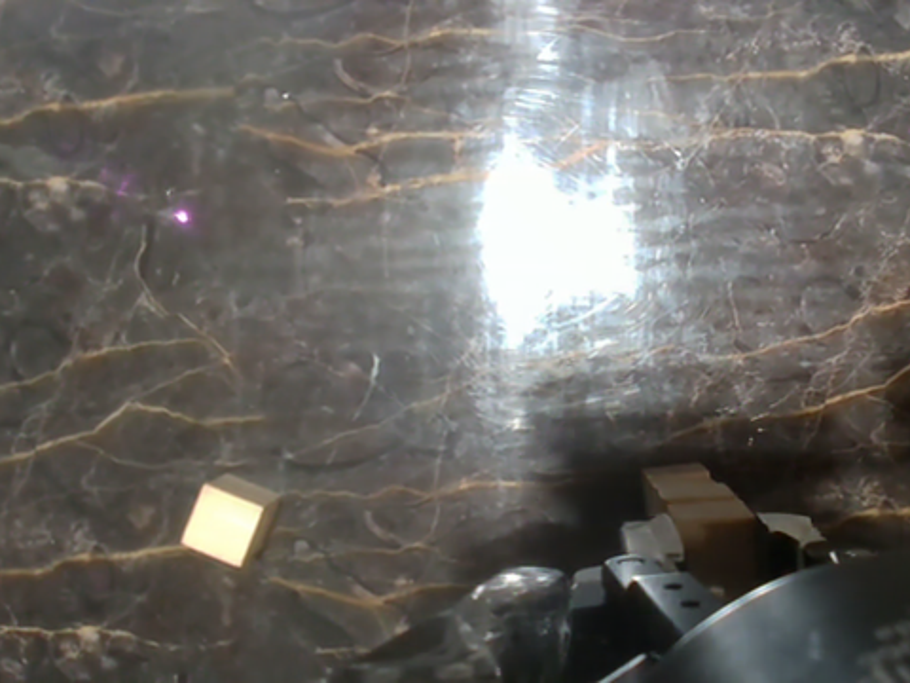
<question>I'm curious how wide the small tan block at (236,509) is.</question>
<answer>Somewhere near 23 millimeters.</answer>
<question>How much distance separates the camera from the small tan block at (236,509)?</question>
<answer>It's roughly 260 millimeters from the lens.</answer>
